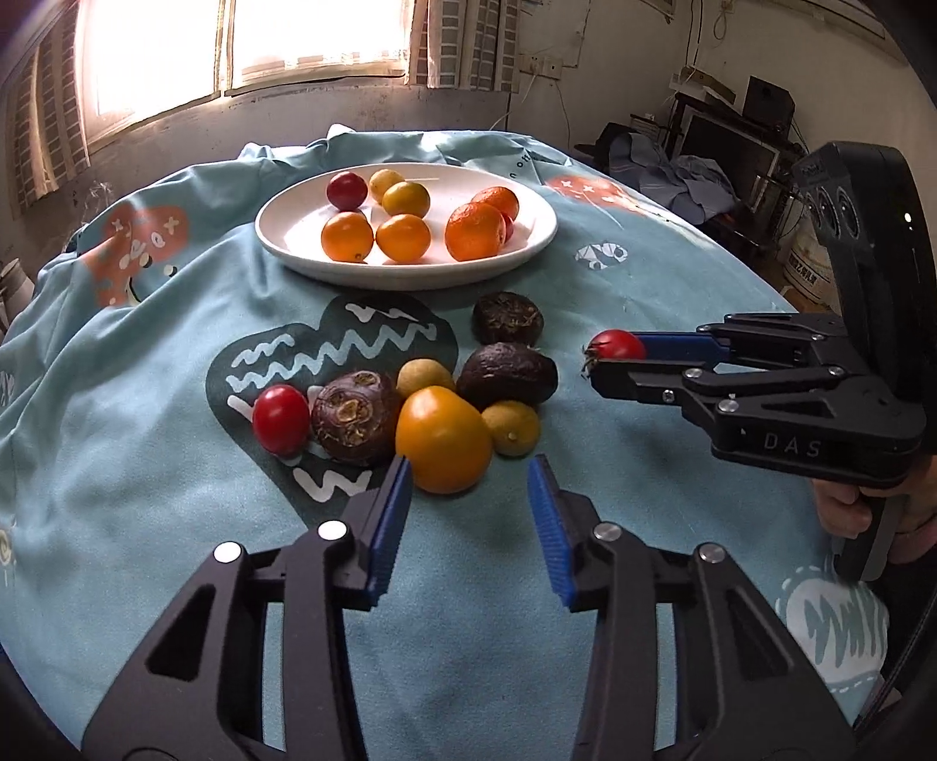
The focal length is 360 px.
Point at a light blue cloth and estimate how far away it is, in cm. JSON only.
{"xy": [164, 384], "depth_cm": 15.2}
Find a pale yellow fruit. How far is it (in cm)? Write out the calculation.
Pixel: (512, 424)
Edges: (504, 401), (524, 455)
Size in the image = √((524 - 504)² + (455 - 401)²) = 58 px
Real size ≈ 2.5 cm
Distance = focal length · real size / size in the image = 360 · 2.5 / 58 = 15.5 cm
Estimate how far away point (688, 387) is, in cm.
11.5
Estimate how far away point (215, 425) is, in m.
0.146
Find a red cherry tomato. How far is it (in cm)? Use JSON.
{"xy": [281, 410], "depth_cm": 13.5}
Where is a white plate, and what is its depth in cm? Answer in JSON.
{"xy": [291, 220], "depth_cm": 27.3}
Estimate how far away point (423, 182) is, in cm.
35.8
